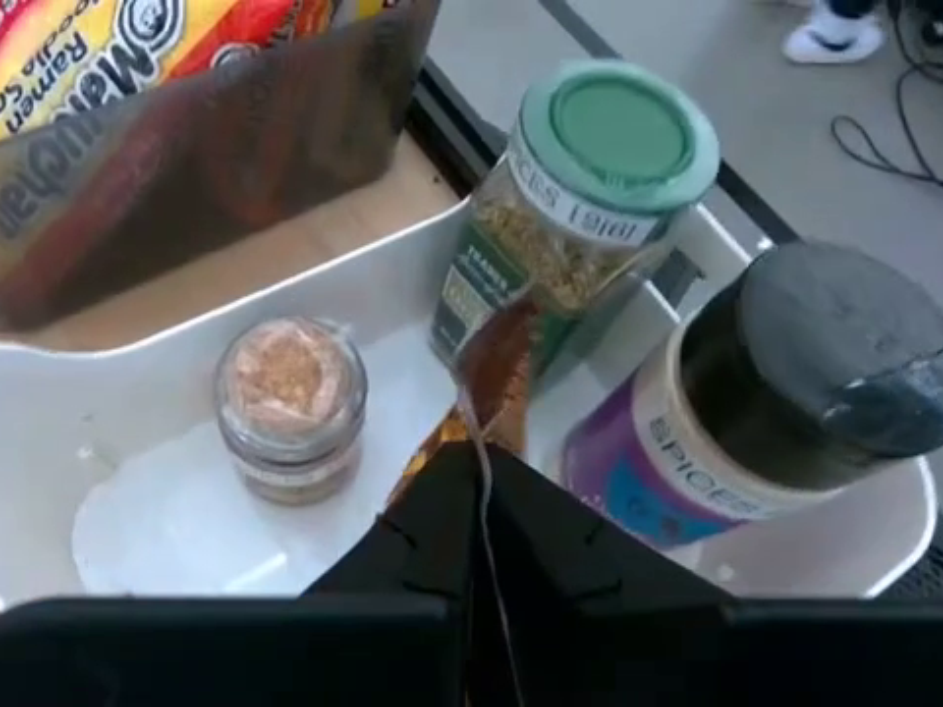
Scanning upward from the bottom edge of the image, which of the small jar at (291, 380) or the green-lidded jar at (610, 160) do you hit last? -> the green-lidded jar
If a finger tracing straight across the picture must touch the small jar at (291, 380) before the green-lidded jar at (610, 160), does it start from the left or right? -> left
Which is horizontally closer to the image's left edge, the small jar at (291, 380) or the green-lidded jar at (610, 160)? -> the small jar
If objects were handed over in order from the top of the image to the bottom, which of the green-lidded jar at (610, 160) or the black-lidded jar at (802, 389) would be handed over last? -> the black-lidded jar
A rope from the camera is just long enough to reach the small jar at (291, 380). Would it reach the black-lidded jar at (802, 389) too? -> yes
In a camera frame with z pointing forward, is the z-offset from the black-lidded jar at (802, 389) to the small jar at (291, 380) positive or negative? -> positive
